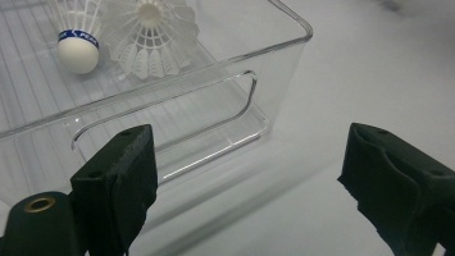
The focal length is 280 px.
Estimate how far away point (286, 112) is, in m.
0.211
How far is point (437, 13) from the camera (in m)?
0.344
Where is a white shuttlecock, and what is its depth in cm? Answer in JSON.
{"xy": [150, 30], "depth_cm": 22.5}
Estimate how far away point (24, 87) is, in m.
0.195
